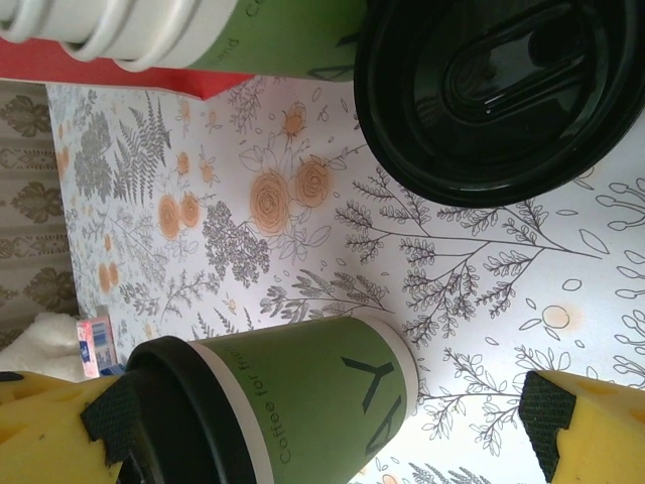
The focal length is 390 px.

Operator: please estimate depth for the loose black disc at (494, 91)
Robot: 13.5 cm
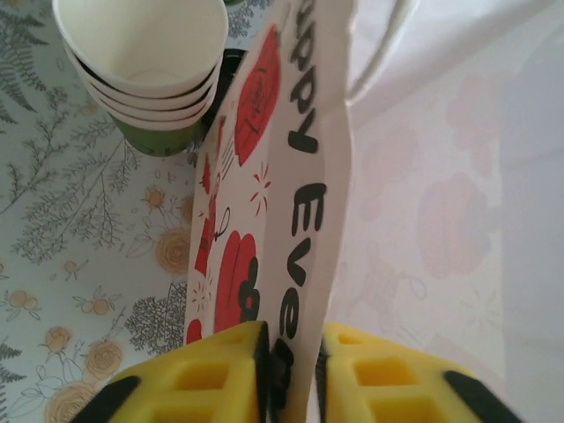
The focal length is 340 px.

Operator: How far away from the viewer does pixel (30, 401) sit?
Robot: 26.6 cm
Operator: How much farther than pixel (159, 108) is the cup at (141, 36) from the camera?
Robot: 3.6 cm
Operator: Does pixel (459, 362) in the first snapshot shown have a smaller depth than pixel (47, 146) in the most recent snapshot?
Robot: yes
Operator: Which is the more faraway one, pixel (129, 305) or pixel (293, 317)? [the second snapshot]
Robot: pixel (129, 305)
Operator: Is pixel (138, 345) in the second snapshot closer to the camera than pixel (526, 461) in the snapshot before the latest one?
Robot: no
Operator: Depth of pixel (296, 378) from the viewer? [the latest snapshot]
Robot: 7.8 cm
